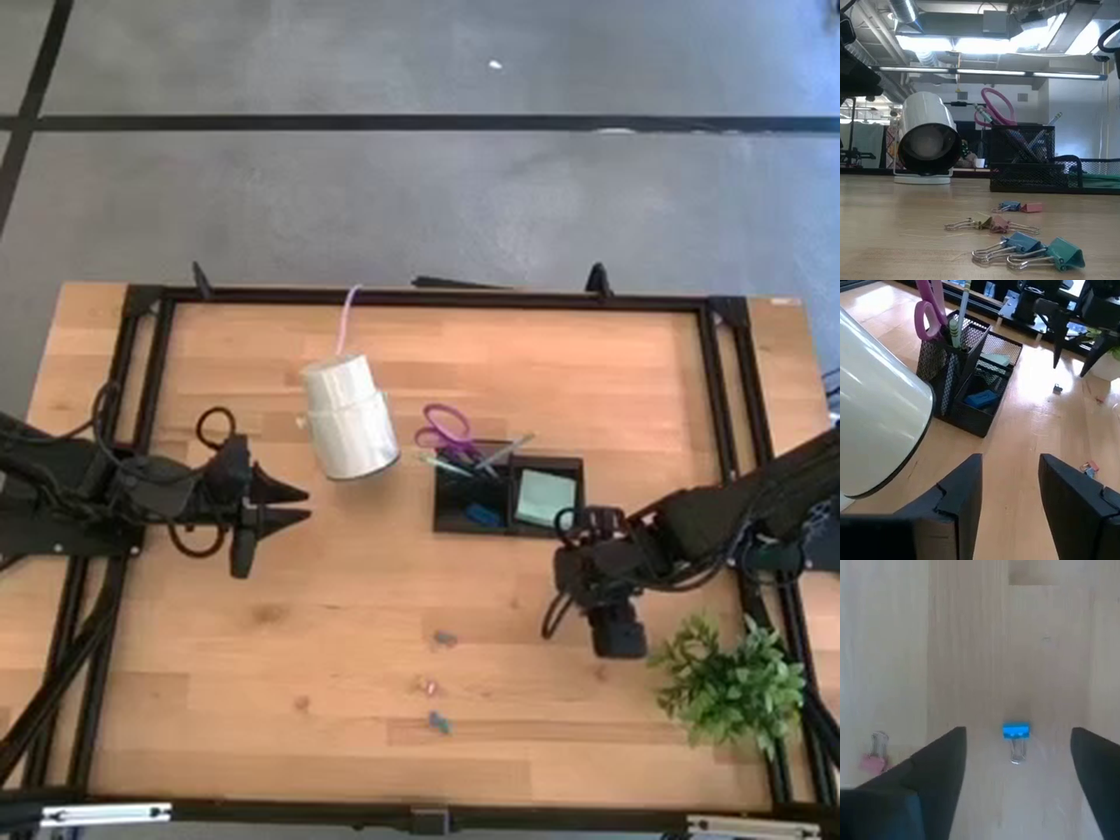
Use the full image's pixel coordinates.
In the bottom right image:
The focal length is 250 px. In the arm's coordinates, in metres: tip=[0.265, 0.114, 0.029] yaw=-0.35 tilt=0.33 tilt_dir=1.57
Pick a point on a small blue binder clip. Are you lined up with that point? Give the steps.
Small blue binder clip: at (1017, 733)
Spot straight below the gripper: (1025, 731)
Offset right in the image ≈ -0.005 m
Offset up in the image ≈ -0.001 m
Image right, in the arm's axes = (cos(yaw), sin(yaw)) = (cos(-0.35), sin(-0.35)) = (0.939, -0.343)
Image up, in the arm's axes = (-sin(yaw), cos(yaw)) = (0.343, 0.939)
Move = offset right × image right + offset up × image up = -0.005 × (0.939, -0.343) + (-0.001) × (0.343, 0.939) = (-0.005, 0.001) m
New position = tip + move = (0.265, 0.114) + (-0.005, 0.001) = (0.260, 0.115) m
Length of the move = √((-0.005)² + 0.001²) = 0.005 m
Lined up (within 0.02 m)? 0.005 < 0.02, so yes
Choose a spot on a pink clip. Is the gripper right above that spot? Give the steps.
Pink clip: at (873, 761)
Spot straight below the gripper: (1025, 731)
Offset right in the image ≈ -0.087 m
Offset up in the image ≈ -0.020 m
Image right, in the arm's axes = (cos(yaw), sin(yaw)) = (cos(-0.35), sin(-0.35)) = (0.939, -0.343)
Image up, in the arm's axes = (-sin(yaw), cos(yaw)) = (0.343, 0.939)
Move = offset right × image right + offset up × image up = -0.087 × (0.939, -0.343) + (-0.020) × (0.343, 0.939) = (-0.089, 0.011) m
New position = tip + move = (0.265, 0.114) + (-0.089, 0.011) = (0.176, 0.125) m
Length of the move = √((-0.089)² + 0.011²) = 0.090 m
Lined up (within 0.02 m)? 0.090 ≥ 0.02, so no
